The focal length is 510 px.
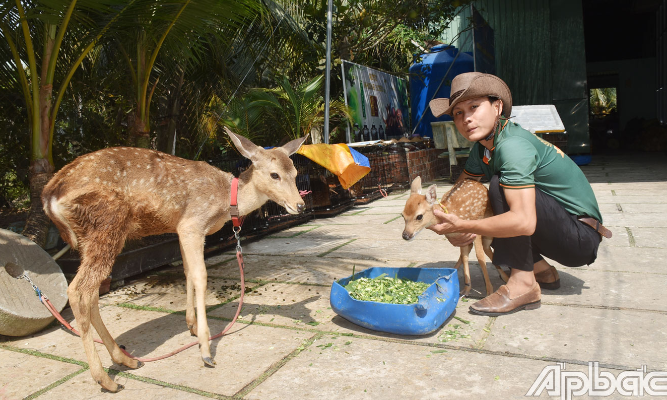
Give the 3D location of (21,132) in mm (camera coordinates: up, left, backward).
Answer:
(859, 3986, -6403)

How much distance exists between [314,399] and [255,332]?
44.2 inches

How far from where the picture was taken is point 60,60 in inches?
226

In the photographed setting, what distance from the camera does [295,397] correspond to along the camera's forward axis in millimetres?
2643

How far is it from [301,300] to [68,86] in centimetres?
428

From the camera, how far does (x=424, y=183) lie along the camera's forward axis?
1242cm

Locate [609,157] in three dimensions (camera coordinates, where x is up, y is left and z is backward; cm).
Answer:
(151, -976, -1817)

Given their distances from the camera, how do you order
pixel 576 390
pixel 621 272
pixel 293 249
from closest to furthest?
pixel 576 390 → pixel 621 272 → pixel 293 249

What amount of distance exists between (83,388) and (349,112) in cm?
916

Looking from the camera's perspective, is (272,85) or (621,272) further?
(272,85)

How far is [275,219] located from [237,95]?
2633 millimetres

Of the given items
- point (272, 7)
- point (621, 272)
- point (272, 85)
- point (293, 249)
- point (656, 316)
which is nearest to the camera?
point (656, 316)

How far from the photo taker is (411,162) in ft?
38.6

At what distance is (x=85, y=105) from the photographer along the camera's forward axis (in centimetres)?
807

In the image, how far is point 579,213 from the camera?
382 centimetres

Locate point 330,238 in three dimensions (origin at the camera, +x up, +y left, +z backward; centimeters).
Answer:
(-52, 4, -679)

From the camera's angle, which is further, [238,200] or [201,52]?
[201,52]

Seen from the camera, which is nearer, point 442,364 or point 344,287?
point 442,364

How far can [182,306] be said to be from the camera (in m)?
4.35

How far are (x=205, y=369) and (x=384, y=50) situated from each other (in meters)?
14.2

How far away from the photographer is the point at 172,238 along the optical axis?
218 inches

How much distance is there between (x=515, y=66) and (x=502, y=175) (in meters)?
13.8

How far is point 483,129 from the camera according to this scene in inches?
144
